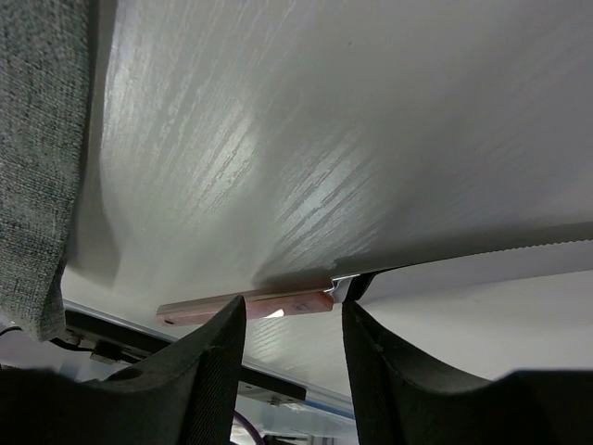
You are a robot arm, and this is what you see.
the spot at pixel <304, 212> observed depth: 110 mm
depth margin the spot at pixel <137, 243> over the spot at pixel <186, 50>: 84 mm
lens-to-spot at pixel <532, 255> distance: 96 mm
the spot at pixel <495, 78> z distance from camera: 61 mm
